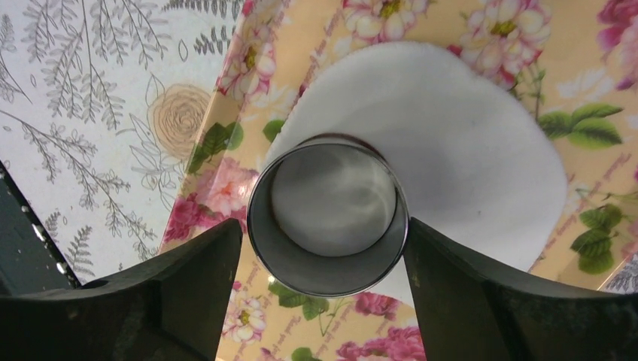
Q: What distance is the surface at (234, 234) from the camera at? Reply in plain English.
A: The surface at (234, 234) appears at a camera distance of 0.133 metres.
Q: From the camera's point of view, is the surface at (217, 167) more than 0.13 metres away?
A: Yes.
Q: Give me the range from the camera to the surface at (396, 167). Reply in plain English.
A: The camera sees the surface at (396, 167) at a depth of 0.155 metres.
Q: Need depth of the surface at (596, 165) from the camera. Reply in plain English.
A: Measured from the camera, the surface at (596, 165) is 0.158 metres away.
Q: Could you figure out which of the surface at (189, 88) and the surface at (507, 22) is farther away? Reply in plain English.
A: Of the surface at (189, 88) and the surface at (507, 22), the more distant from the viewpoint is the surface at (189, 88).
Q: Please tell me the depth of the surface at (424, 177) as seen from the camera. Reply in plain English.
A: The depth of the surface at (424, 177) is 0.155 metres.
